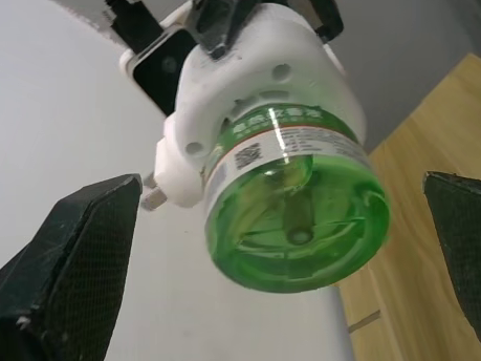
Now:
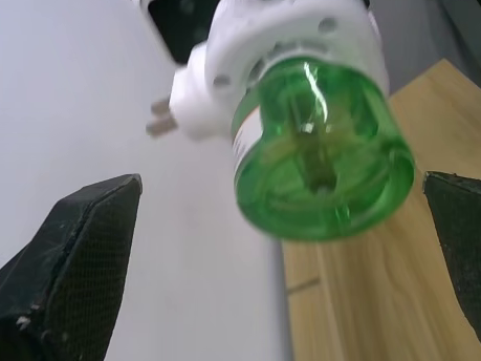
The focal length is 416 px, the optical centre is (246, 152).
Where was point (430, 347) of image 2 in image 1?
out of view
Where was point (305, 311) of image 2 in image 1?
[369, 348]
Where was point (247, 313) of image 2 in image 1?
[307, 360]
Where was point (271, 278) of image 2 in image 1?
[329, 317]
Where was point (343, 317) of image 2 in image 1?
[409, 351]
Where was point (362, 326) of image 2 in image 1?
[431, 360]
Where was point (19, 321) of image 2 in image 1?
on the gripper
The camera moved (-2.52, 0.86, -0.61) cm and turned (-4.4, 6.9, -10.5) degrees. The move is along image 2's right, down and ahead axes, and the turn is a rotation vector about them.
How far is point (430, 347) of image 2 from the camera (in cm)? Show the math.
Match in image 1: out of view, so can't triangulate
Depth by eye ~ 32.4 cm
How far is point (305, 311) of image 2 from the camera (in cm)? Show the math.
Match in image 1: (369, 348)
Lens distortion: small
Without the rotation = (369, 348) rotated by (4.4, -6.9, 10.5) degrees = (281, 320)
Shift in x = 281 - 305 = -24 px
Pixels from centre = 281 - 246 = 35 px
Depth = (focal length * move right - pixels from centre * move ahead) / shift = (416 * (-2.52) - 35 * (-0.61)) / (-24) = (-1048.32 - (-21.35)) / (-24) = -1026.97 / (-24) = 42.8 cm
